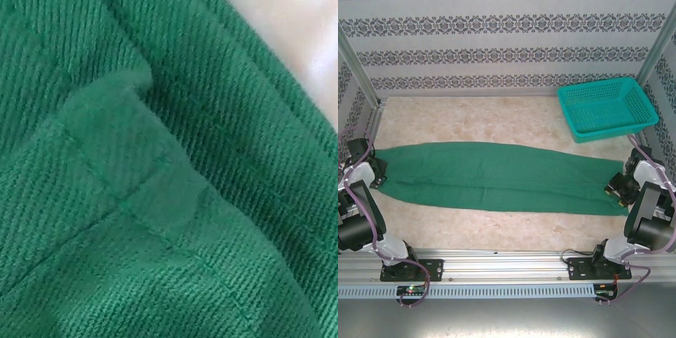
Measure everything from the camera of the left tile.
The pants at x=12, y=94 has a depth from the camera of 8.7 centimeters.
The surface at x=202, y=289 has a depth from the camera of 8.2 centimeters.
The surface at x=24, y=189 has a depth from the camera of 7.9 centimeters.
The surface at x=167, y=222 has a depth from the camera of 8.1 centimeters.
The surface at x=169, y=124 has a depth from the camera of 8.9 centimeters.
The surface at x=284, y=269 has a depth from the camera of 8.7 centimeters.
